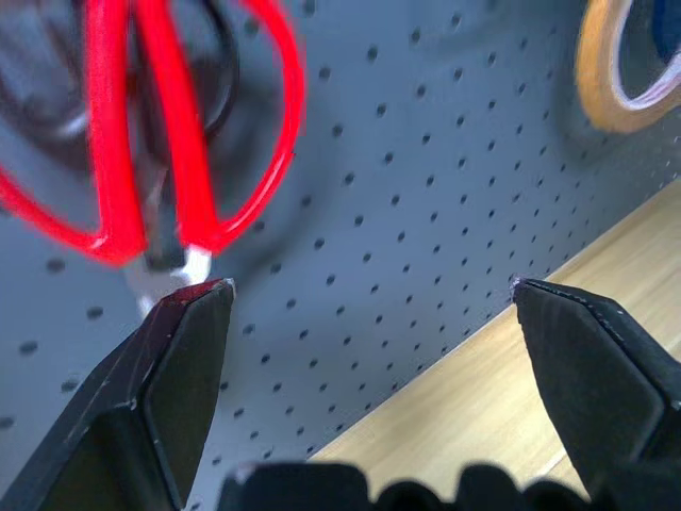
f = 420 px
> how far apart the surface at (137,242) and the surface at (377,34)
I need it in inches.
5.0
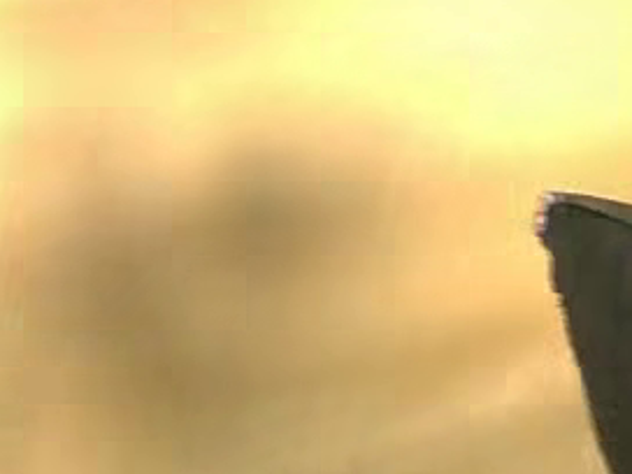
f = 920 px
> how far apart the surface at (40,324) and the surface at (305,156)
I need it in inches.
2.9
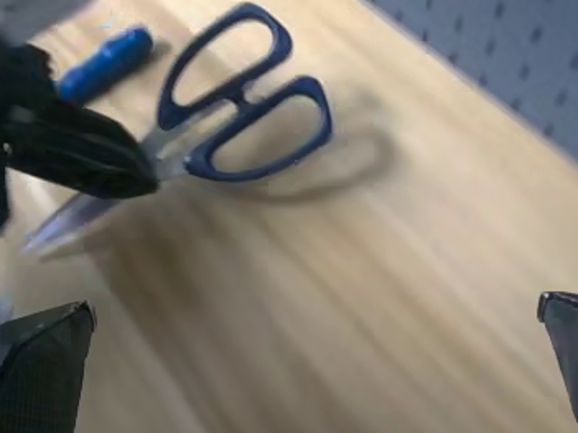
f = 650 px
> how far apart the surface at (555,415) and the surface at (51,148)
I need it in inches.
9.3
